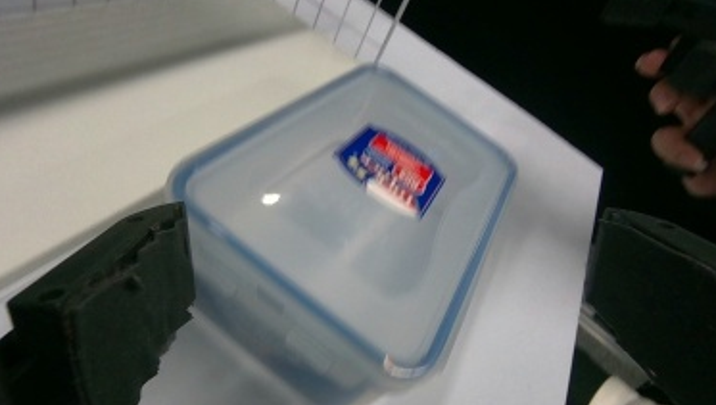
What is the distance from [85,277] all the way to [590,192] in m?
0.48

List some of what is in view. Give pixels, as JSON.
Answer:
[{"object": "container", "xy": [348, 227]}]

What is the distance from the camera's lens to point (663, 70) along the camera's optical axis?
0.29 metres

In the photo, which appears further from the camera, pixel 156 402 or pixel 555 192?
pixel 555 192

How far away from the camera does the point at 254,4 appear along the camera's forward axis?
0.39 m

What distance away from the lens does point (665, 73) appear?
0.943 ft

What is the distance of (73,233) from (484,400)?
0.22 m

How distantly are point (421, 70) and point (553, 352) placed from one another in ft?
1.08

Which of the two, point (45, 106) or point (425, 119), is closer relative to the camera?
point (45, 106)

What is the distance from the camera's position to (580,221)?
0.40m

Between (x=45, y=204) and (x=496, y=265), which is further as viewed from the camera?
(x=496, y=265)

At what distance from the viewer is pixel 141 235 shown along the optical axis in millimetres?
74

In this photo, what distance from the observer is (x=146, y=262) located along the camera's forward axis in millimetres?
71

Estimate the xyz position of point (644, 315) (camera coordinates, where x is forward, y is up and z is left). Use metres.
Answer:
(0.075, -0.020, -0.051)

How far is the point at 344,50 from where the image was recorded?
15.79 inches

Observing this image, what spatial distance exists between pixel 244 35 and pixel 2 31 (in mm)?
160

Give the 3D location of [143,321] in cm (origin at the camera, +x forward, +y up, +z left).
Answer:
(7.0, -2.0, 3.7)

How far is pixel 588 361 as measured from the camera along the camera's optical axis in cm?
33.3
